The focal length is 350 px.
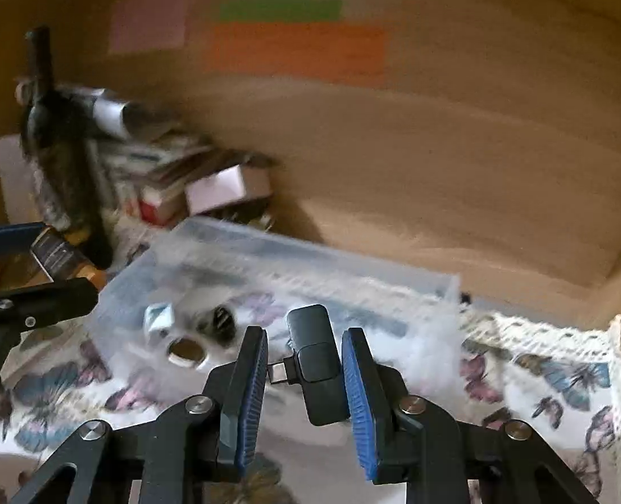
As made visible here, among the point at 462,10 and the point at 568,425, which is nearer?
the point at 568,425

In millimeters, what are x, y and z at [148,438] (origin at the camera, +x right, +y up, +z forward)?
(-35, -41, 63)

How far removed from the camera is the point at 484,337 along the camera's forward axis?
313 mm

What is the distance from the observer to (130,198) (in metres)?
0.35

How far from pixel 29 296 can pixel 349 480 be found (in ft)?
0.71

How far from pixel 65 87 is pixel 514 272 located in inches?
21.48

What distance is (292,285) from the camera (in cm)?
36.4

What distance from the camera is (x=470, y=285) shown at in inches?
15.37

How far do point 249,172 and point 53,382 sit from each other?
29.1 centimetres

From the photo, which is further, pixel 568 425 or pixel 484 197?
pixel 484 197

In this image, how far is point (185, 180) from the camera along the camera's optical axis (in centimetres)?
37.1

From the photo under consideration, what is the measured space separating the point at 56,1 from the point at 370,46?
0.47m

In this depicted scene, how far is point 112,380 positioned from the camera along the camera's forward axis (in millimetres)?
245

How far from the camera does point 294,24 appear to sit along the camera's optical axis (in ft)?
1.01

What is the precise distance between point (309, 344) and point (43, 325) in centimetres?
11.1

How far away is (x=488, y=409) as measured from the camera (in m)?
0.24

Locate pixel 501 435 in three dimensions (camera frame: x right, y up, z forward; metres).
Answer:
(0.043, -0.041, 0.063)

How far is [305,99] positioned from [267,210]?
0.13 metres

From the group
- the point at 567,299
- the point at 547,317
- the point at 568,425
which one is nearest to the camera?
the point at 568,425

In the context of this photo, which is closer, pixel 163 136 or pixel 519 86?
pixel 519 86

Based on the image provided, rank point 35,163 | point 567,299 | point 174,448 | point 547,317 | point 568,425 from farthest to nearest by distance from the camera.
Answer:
point 567,299 → point 547,317 → point 35,163 → point 568,425 → point 174,448

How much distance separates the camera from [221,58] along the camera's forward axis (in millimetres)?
354

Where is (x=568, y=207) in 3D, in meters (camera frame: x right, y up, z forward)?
(0.277, 0.048, 0.299)
